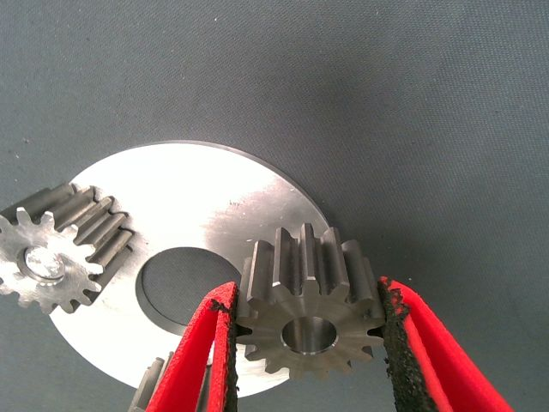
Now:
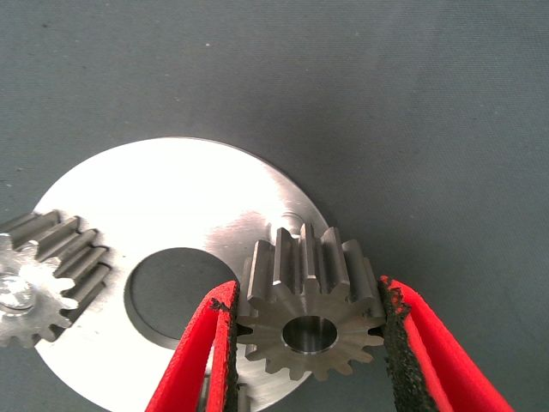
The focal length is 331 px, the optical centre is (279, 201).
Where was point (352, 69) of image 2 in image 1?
[369, 53]
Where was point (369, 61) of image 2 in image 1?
[388, 44]
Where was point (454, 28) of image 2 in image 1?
[486, 10]
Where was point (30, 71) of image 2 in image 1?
[33, 41]
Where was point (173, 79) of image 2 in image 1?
[179, 55]
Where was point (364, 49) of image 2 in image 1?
[383, 30]
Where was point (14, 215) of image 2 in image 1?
[24, 186]
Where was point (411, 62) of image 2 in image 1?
[434, 47]
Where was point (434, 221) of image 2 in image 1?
[441, 216]
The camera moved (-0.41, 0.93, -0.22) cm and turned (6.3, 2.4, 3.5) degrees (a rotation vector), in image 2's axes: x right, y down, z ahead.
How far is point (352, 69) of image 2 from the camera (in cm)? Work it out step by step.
In image 1: (369, 53)
Lens distortion: small
Without the rotation = (369, 53) rotated by (-6.3, -2.4, -3.5) degrees = (343, 91)
Disparity in y = 91 - 69 = 22 px
Pixels from centre = 91 - 201 = -110 px
Depth = (focal length · move down - pixels from centre · move ahead) / disparity = (331 · 0.93 - (-110) · (-0.22)) / 22 = (307.83 - 24.2) / 22 = 283.63 / 22 = 12.9 cm
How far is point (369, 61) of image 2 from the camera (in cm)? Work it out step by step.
In image 1: (388, 44)
Lens distortion: small
Without the rotation = (388, 44) rotated by (-6.3, -2.4, -3.5) degrees = (360, 83)
Disparity in y = 83 - 61 = 22 px
Pixels from centre = 83 - 201 = -118 px
Depth = (focal length · move down - pixels from centre · move ahead) / disparity = (331 · 0.93 - (-118) · (-0.22)) / 22 = (307.83 - 25.96) / 22 = 281.87 / 22 = 12.8 cm
